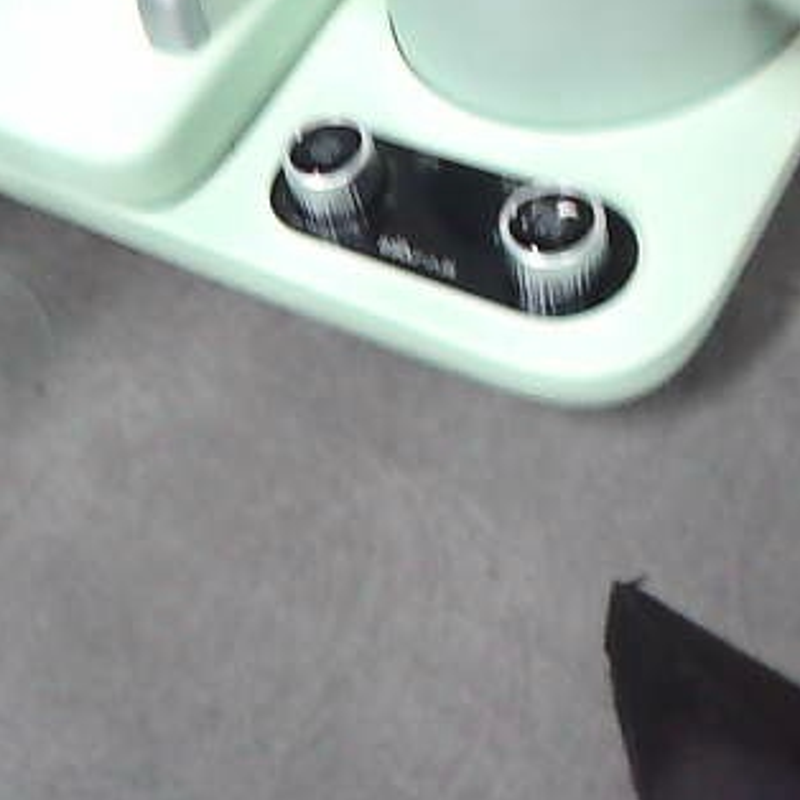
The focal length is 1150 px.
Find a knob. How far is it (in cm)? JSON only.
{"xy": [554, 228], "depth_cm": 36.2}
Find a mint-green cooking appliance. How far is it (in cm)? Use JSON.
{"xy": [146, 44], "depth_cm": 43.6}
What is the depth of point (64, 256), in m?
0.511
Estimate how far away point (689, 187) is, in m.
0.378
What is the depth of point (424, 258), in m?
0.389
